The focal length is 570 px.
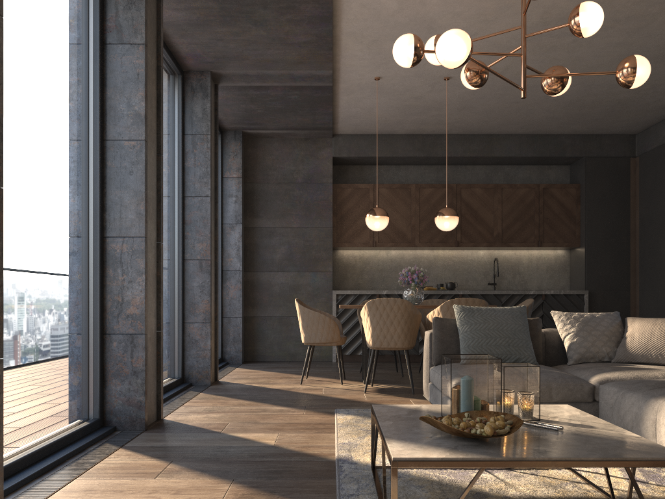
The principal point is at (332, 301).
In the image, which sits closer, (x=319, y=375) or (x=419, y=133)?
(x=319, y=375)

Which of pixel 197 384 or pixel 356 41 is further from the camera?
pixel 197 384

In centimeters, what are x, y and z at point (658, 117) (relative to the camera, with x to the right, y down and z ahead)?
(398, -226, 700)

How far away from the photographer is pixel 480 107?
6.65 metres

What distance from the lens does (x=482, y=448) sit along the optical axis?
6.18ft

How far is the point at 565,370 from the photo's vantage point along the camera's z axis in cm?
389

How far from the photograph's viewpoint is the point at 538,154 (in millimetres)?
7710

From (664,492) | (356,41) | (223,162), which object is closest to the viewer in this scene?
(664,492)

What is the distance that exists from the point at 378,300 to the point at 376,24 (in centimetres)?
226

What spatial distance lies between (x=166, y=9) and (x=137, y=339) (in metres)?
2.56

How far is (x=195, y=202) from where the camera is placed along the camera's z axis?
17.9ft

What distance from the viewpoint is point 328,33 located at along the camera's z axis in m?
4.71

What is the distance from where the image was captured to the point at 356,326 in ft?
25.0

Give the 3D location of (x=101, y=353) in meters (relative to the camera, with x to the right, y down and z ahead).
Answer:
(-1.42, 0.32, 3.53)

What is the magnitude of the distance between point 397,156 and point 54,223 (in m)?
5.48

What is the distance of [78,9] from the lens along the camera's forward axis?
3295mm

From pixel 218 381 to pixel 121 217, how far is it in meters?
2.58

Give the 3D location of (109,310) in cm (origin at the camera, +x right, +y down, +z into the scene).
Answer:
(-138, 5, 356)

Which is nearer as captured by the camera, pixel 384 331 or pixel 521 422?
pixel 521 422

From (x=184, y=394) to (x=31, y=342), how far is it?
2245 mm

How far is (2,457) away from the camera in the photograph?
2.02 m

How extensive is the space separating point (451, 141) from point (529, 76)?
428 centimetres

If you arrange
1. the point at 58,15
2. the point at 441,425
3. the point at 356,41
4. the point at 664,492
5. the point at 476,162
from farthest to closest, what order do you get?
the point at 476,162 → the point at 356,41 → the point at 58,15 → the point at 664,492 → the point at 441,425
